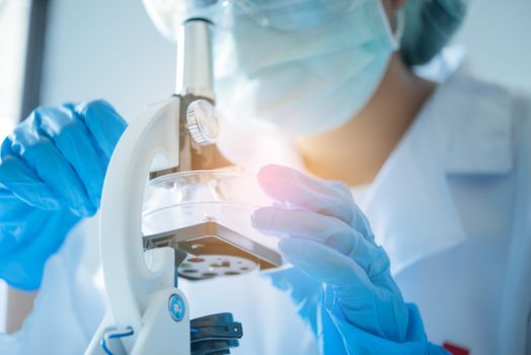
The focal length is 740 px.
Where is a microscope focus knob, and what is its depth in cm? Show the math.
Pixel: (202, 122)
Edges: (198, 99), (207, 144)
Size in the image = sqrt((207 - 198)^2 + (144 - 99)^2) = 46 px
Physical size ≈ 3.0 cm
Depth = focal length * physical size / size in the image = 740 * 3.0 / 46 = 48.3 cm
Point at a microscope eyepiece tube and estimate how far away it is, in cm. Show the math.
Pixel: (195, 59)
Edges: (195, 18), (195, 95)
Size in the image = 95 - 18 = 77 px
Physical size ≈ 5.5 cm
Depth = focal length * physical size / size in the image = 740 * 5.5 / 77 = 52.9 cm
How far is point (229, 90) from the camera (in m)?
0.72
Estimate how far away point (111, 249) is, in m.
0.43
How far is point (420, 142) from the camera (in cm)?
77.2
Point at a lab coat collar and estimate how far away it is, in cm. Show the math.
Pixel: (431, 166)
Edges: (392, 270), (487, 85)
Size in the image = sqrt((487 - 392)^2 + (270 - 85)^2) = 208 px
Physical size ≈ 20.9 cm
Depth = focal length * physical size / size in the image = 740 * 20.9 / 208 = 74.4 cm
